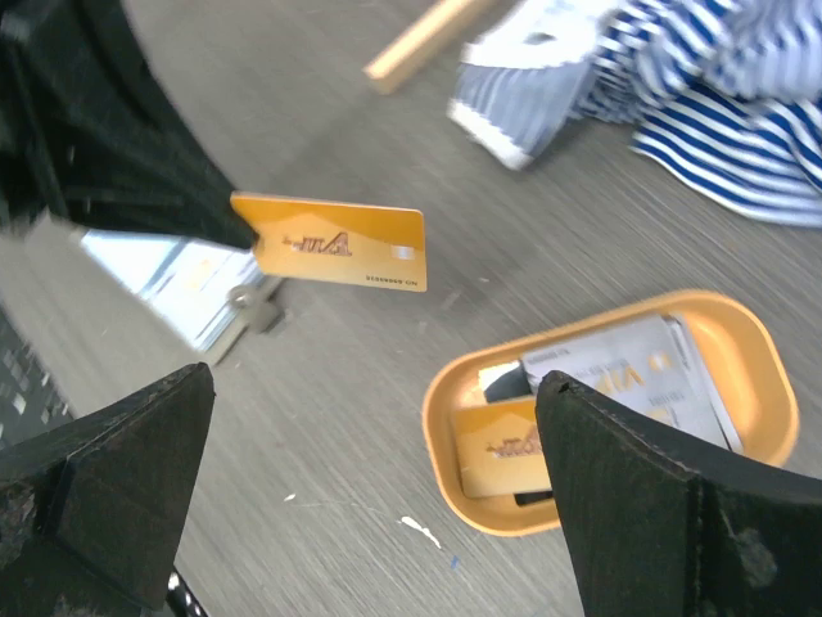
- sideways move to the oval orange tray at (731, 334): 204 millimeters to the right.
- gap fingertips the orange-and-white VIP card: 105 millimeters.
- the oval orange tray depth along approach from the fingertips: 112 millimeters.
